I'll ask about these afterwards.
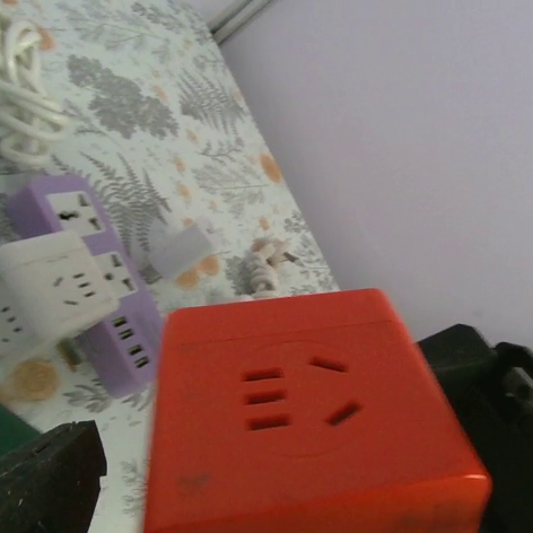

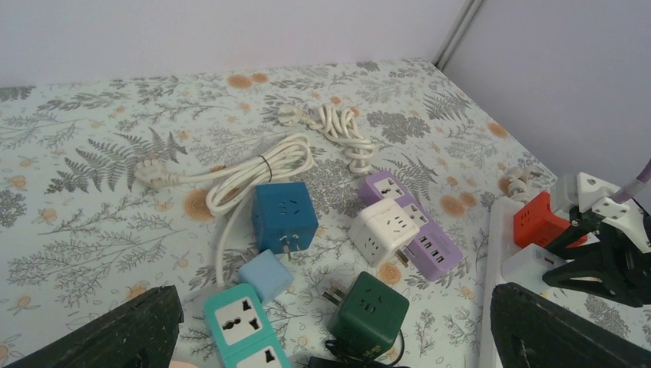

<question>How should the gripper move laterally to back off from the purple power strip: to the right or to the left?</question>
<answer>left</answer>
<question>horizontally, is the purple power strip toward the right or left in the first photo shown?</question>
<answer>left</answer>
